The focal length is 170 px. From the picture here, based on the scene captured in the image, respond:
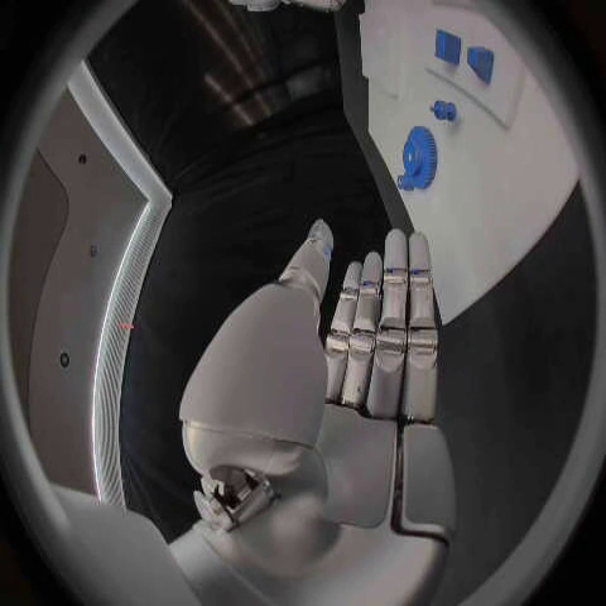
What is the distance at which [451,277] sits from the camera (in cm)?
15.6

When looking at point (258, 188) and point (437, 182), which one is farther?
point (258, 188)

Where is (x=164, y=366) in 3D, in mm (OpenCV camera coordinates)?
(-856, 308, 821)

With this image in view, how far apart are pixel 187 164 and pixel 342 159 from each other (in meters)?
1.244

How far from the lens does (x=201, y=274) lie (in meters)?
0.915

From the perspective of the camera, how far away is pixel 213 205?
1.061 m

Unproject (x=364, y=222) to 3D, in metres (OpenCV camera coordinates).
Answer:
(0.251, -0.277, 0.686)

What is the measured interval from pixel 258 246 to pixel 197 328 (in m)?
0.483

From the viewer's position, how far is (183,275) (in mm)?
961

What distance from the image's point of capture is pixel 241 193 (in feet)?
3.298

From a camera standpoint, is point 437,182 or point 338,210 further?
point 338,210

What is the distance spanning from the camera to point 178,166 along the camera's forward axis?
105.7 cm

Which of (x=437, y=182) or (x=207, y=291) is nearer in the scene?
(x=437, y=182)

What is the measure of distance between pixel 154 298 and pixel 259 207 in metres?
0.953

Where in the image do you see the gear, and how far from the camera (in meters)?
(417,159), 0.153 meters

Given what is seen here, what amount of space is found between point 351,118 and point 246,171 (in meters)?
0.912

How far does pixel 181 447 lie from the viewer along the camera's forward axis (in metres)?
0.656

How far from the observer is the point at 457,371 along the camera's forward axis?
6.26 inches
